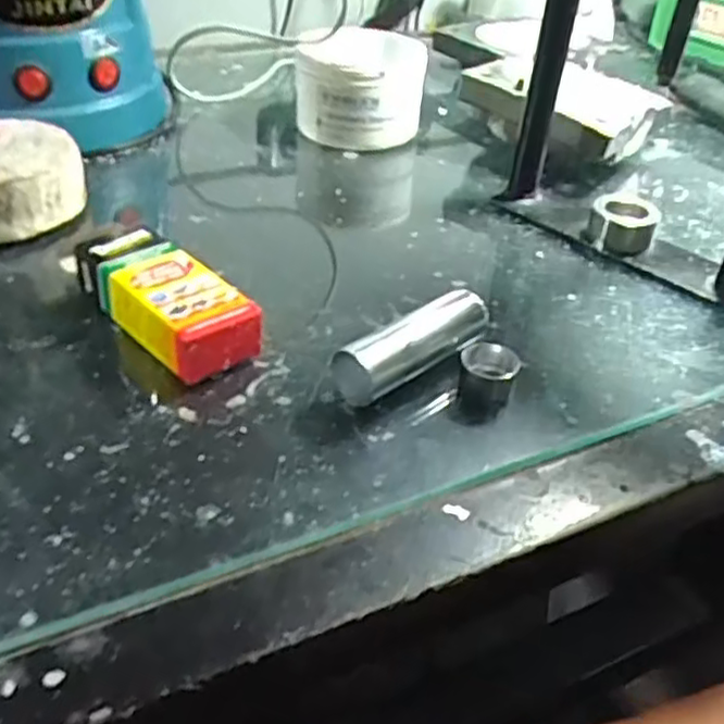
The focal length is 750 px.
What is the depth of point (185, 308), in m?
0.329
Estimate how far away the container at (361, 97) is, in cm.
54.1
